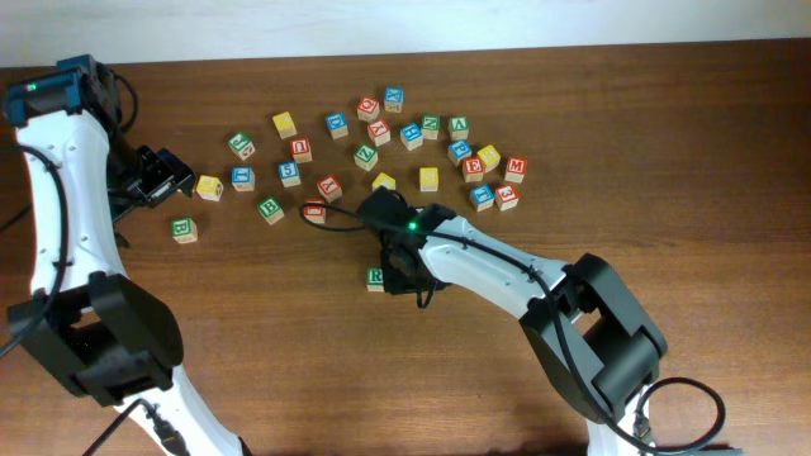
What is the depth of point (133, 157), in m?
0.665
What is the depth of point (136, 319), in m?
0.478
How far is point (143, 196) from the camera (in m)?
0.703
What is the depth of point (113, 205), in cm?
69.7
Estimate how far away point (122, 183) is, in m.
0.665
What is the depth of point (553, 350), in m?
0.476
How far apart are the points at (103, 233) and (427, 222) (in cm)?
32.9
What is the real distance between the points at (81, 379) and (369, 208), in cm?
36.5
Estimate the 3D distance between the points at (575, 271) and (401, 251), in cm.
22.5
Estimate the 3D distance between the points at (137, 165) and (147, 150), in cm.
6.9
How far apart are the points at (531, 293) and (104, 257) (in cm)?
36.6
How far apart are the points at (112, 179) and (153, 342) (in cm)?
24.5
